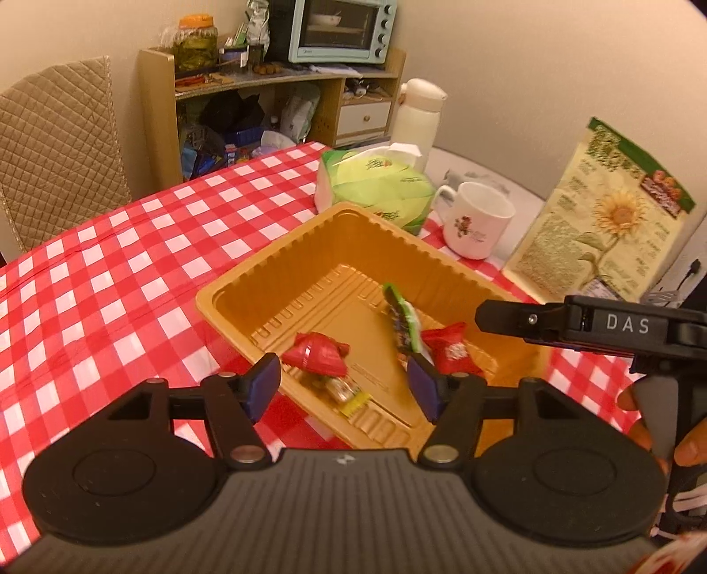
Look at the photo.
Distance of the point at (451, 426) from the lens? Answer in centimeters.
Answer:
6.9 centimeters
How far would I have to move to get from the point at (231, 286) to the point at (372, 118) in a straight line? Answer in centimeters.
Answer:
117.5 centimeters
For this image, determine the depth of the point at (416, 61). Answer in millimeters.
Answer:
1061 millimeters
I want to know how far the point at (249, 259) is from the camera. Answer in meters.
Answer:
0.287 meters
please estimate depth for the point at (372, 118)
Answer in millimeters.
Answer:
1222 millimeters
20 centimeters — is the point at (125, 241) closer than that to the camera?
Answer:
nope
